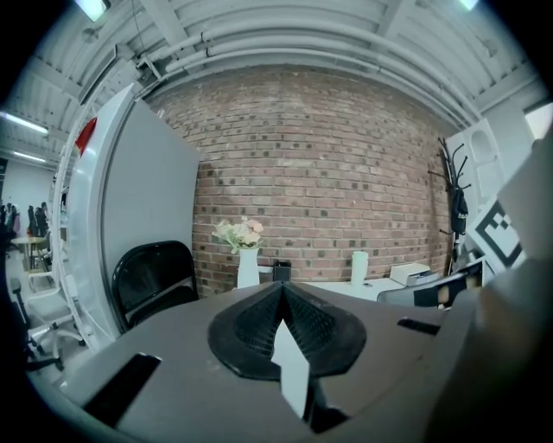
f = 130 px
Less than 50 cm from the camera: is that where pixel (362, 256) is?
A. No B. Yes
A.
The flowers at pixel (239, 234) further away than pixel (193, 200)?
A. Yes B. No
B.
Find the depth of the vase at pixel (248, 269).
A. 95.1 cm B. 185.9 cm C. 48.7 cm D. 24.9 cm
C.
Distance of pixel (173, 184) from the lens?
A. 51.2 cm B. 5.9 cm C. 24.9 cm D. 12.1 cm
A.
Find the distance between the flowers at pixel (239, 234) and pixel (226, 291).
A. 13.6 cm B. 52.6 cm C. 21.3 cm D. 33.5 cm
B.
